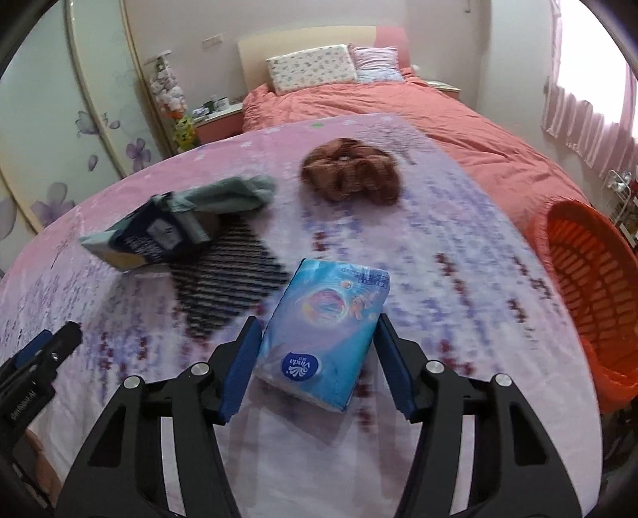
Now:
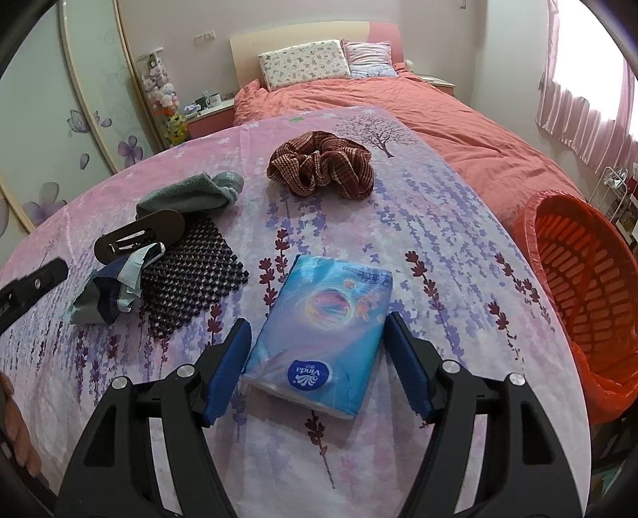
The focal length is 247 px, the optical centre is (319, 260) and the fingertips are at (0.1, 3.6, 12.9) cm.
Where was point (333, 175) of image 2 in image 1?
[366, 181]
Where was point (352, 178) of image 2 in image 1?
[386, 184]
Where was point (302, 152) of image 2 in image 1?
[334, 158]
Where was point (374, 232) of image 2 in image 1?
[407, 235]
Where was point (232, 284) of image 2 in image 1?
[272, 284]
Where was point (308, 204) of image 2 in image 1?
[341, 208]
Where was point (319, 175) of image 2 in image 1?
[354, 181]
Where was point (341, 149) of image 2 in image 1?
[371, 156]
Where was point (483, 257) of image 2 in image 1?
[503, 259]
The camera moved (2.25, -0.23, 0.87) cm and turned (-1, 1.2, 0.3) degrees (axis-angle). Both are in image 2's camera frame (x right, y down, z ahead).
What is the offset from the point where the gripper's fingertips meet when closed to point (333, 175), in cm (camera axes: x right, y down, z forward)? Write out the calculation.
Same point in image 1: (366, 181)
Lens distortion: too large to triangulate
Depth by eye ~ 17.2 cm
Right of the camera ~ 1.1 cm
Down from the camera ~ -6.2 cm
From the fingertips = (right, down, depth) - fingertips = (1.1, -6.2, 17.2) - (0.1, 3.6, 12.9) = (1.0, -9.8, 4.3) cm
Between the fingers? no
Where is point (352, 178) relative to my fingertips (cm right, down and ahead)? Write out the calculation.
Same point in image 1: (386, 184)
Lens distortion: too large to triangulate
Depth by eye ~ 16.8 cm
Right of the camera ~ 2.4 cm
Down from the camera ~ -5.8 cm
From the fingertips = (right, down, depth) - fingertips = (2.4, -5.8, 16.8) - (0.1, 3.6, 12.9) = (2.3, -9.4, 3.9) cm
Between the fingers? no
